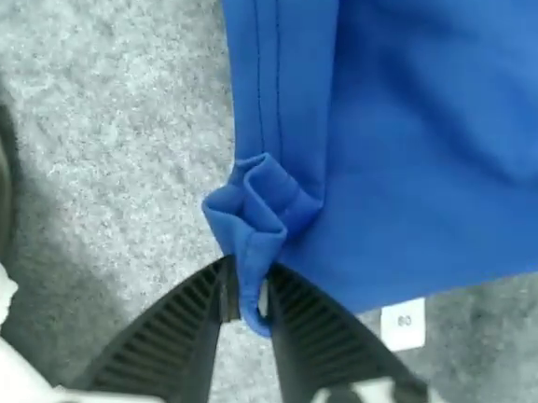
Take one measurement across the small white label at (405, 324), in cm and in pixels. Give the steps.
Physical size: about 2.1 cm
Endpoints: (381, 326), (425, 323)
Apparent size = sqrt((425 - 381)^2 + (326 - 323)^2) = 44 px
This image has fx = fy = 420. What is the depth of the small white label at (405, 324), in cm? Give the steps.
Distance = focal length * physical size / apparent size = 420 * 2.1 / 44 = 20.0 cm
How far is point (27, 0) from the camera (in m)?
0.154
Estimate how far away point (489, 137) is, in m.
0.158
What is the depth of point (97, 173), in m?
0.176
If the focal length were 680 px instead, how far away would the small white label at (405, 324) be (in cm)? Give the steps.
Distance = focal length * physical size / apparent size = 680 * 2.1 / 44 = 32.5 cm
